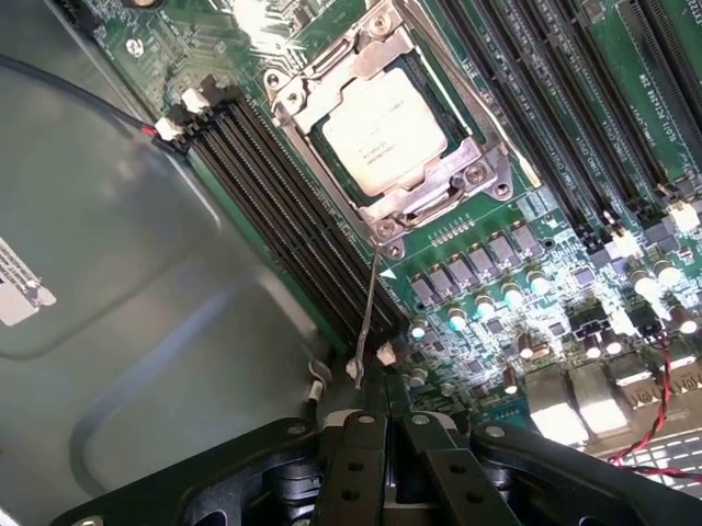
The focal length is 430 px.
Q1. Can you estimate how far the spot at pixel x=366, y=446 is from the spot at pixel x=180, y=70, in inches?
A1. 7.5

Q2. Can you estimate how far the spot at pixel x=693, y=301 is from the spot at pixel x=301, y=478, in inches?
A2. 7.3

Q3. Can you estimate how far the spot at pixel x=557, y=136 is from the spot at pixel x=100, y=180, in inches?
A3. 7.2

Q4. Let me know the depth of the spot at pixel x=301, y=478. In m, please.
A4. 0.100

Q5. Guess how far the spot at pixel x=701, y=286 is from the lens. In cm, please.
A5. 18.2

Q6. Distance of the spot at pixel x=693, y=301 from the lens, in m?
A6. 0.185

